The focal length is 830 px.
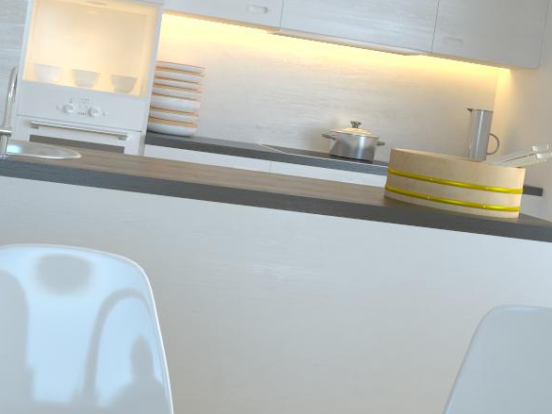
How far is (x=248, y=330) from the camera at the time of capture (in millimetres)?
2096

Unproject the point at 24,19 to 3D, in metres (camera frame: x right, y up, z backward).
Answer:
(-1.10, 0.82, -3.52)

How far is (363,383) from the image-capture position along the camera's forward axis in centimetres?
220

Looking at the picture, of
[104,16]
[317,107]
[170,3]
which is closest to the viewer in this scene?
[170,3]

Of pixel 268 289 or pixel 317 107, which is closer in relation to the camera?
pixel 268 289

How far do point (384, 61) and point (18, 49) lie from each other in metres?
2.04

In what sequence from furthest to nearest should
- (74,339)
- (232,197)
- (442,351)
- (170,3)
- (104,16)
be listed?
(104,16)
(170,3)
(442,351)
(232,197)
(74,339)

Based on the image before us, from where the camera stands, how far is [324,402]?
2.18 metres

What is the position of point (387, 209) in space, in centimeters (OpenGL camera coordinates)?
(28, 0, -214)

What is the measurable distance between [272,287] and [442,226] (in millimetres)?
465

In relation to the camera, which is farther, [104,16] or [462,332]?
[104,16]

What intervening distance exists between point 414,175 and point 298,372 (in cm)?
63

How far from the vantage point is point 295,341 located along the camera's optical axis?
6.99 ft

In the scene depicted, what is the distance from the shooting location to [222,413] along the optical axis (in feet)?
6.92

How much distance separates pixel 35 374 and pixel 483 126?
12.0 feet

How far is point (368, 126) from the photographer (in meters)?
4.64

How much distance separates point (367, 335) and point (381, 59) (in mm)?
2694

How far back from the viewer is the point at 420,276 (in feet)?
7.20

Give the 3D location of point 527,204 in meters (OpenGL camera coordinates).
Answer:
(1.24, 0.02, -4.29)

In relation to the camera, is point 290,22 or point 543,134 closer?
point 290,22

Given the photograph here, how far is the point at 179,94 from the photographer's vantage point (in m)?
4.06

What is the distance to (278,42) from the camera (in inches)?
175

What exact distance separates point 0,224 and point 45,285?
27.8 inches
